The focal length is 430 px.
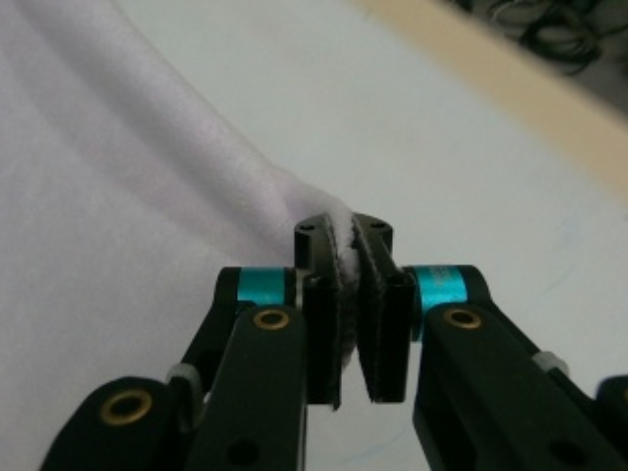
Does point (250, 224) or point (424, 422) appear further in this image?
point (250, 224)

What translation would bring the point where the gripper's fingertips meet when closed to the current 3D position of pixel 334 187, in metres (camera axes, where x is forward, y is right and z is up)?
(0.104, 0.006, 0.031)

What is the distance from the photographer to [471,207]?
21.5cm

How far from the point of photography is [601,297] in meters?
0.19

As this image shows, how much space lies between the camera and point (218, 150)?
0.17m

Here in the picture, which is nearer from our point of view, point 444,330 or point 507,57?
point 444,330

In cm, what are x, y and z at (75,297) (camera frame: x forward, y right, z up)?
(18.2, -10.5, -2.7)

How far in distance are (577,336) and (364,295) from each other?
0.14 m

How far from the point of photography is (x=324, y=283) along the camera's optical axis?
0.265 feet

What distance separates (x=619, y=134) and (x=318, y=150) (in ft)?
0.58

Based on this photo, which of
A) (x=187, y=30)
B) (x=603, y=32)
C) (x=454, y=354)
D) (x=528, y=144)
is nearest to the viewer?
(x=454, y=354)

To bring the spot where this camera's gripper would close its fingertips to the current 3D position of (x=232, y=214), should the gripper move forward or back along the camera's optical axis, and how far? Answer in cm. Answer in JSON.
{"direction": "forward", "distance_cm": 8.4}

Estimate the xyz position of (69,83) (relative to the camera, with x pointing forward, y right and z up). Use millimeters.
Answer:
(240, -142, 89)

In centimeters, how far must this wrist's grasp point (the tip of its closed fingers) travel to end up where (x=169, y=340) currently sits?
9.7

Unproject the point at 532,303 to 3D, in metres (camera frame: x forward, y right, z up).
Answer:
(0.192, 0.097, -0.030)

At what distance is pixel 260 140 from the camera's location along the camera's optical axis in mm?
229

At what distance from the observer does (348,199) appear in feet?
0.70

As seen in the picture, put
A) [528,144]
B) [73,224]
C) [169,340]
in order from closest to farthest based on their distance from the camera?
1. [169,340]
2. [73,224]
3. [528,144]

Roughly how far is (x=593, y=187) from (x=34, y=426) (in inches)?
10.92

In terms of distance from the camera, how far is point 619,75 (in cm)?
118.2

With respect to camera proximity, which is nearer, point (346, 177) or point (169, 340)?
point (169, 340)

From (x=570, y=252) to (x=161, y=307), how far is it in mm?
189

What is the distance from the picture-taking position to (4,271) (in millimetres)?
187

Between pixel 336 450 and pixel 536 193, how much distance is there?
6.24 inches

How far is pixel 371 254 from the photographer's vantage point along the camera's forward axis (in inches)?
3.55

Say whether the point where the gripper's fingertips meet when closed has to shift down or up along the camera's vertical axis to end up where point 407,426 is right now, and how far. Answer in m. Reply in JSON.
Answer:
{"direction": "down", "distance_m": 0.067}

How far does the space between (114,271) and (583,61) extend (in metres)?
1.41
